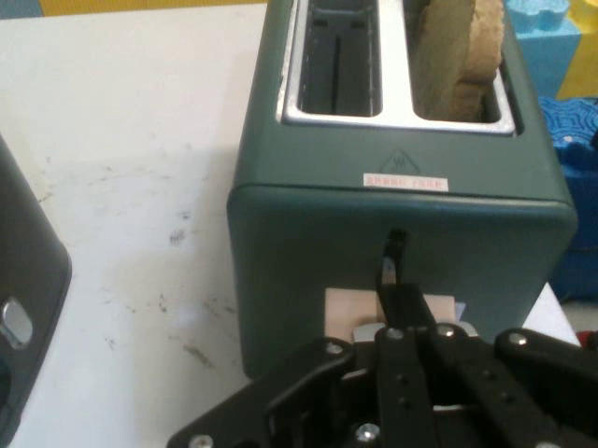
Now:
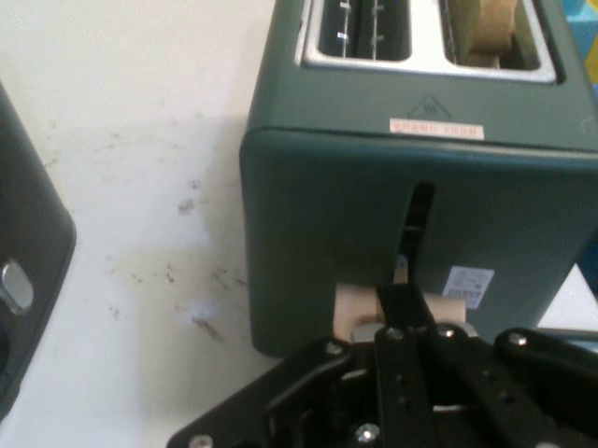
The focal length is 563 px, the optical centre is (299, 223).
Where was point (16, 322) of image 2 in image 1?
[16, 356]
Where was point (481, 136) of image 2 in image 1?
[446, 188]
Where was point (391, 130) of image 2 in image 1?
[365, 184]
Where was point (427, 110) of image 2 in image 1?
[397, 164]
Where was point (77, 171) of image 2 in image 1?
[71, 204]
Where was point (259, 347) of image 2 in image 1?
[248, 373]
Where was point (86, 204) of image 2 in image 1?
[80, 237]
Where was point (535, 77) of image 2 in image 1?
[496, 128]
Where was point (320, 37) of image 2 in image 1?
[299, 94]
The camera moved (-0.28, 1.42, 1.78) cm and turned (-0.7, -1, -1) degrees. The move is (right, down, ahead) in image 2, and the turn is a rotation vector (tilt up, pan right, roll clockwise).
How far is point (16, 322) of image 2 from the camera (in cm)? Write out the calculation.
Match in image 1: (16, 356)
Lens distortion: small
Without the rotation = (16, 356) rotated by (0.7, 1, 1) degrees = (27, 343)
Shift in y = 343 - 322 = 21 px
Pixels from centre = 343 - 223 = 120 px
Depth = (focal length * move down - pixels from centre * move ahead) / shift = (563 * 1.42 - 120 * 1.78) / 21 = (799.46 - 213.6) / 21 = 585.86 / 21 = 27.9 cm
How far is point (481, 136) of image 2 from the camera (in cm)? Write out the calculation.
Match in image 1: (446, 188)
Lens distortion: small
Without the rotation = (446, 188) rotated by (0.7, 1, 1) degrees = (457, 184)
Shift in y = 184 - 136 = 48 px
Pixels from centre = 184 - 223 = -39 px
Depth = (focal length * move down - pixels from centre * move ahead) / shift = (563 * 1.42 - (-39) * 1.78) / 48 = (799.46 - (-69.42)) / 48 = 868.88 / 48 = 18.1 cm
